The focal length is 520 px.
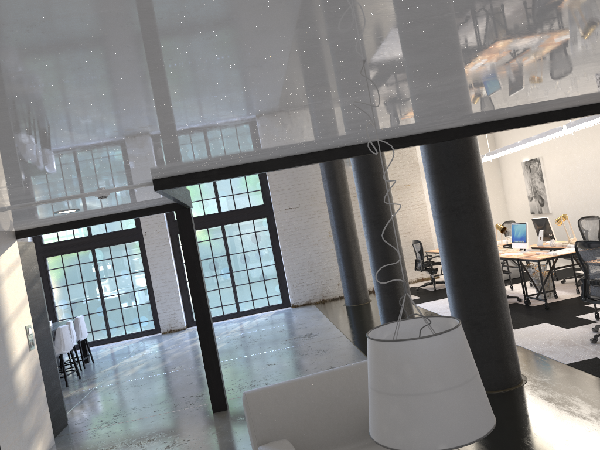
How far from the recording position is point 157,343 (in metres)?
10.7

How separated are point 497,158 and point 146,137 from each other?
38.5 feet

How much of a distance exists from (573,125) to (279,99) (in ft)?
20.7

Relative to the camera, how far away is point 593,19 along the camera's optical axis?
6.04 ft

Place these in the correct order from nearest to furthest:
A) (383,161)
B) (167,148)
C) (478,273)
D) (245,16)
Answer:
1. (245,16)
2. (167,148)
3. (478,273)
4. (383,161)

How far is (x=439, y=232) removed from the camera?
4844mm

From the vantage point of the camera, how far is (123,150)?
2.55 m

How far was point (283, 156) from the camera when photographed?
12.2ft

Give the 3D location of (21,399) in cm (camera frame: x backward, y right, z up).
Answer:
(-497, -266, -159)

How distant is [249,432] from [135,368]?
5953 millimetres

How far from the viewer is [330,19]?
1398mm

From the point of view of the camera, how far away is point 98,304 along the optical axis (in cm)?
1199

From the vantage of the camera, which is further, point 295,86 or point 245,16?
point 295,86

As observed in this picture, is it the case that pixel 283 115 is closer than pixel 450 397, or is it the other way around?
pixel 450 397

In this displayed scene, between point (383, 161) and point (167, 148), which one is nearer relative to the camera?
point (167, 148)

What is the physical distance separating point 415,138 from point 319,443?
2224 millimetres

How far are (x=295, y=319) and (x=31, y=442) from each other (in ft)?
19.9

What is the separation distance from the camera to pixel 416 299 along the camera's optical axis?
10.2m

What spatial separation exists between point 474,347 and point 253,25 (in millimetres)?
4093

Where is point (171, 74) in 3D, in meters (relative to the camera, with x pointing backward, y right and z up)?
(-1.59, -0.39, 0.49)

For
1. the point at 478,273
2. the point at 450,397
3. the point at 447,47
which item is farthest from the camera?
the point at 478,273

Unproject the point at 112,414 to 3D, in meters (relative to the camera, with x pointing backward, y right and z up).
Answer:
(-6.18, -2.23, -2.16)

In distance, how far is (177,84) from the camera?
1.70 m
